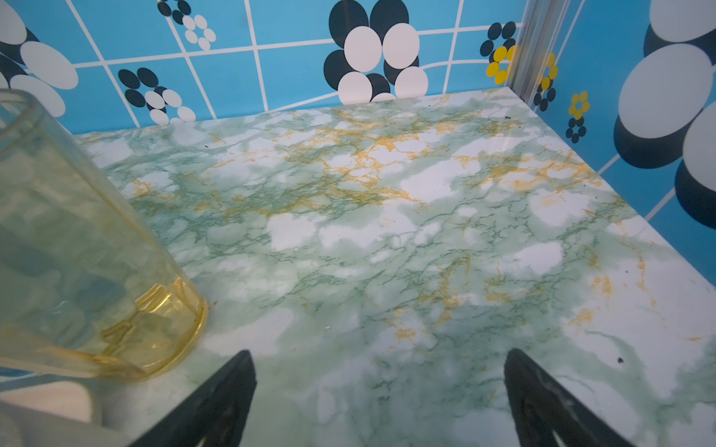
Is it point column 308, row 32 or point column 595, row 361 that's closer to the camera? Format: JSON
Answer:
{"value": "point column 595, row 361"}
Is it point column 468, row 22 or point column 565, row 193 that's closer to the camera? Format: JSON
Answer:
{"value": "point column 565, row 193"}
Is it point column 330, row 265 or point column 258, row 133 that's closer to the camera? Format: JSON
Answer:
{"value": "point column 330, row 265"}
Find the distance between point column 533, row 258 and the camera. Use cm. Format: JSON
Answer:
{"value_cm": 19.2}
So how far is point column 308, row 32 from point column 258, row 133 (cm)? Format: JSON
Answer:
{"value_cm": 15.1}
Estimate the real-world distance between point column 533, row 258 and point column 468, row 22. Use cm. Format: JSON
Answer:
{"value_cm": 33.9}
